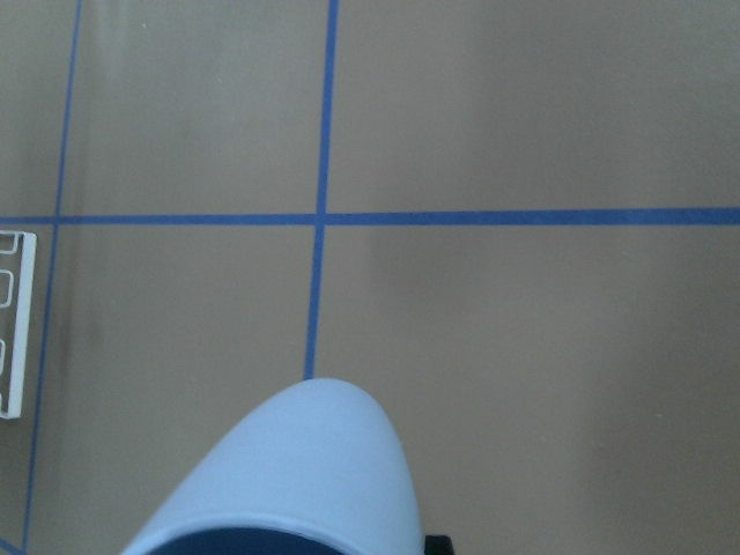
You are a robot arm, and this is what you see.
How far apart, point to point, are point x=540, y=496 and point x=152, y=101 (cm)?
54.1

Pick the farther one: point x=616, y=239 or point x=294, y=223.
point x=294, y=223

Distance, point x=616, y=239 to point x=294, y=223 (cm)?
25.7

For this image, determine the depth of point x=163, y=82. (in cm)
57.9

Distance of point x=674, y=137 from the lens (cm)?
32.0

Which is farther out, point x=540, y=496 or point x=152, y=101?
point x=152, y=101

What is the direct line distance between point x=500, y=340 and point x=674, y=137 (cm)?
16.5

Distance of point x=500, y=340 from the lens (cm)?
36.3

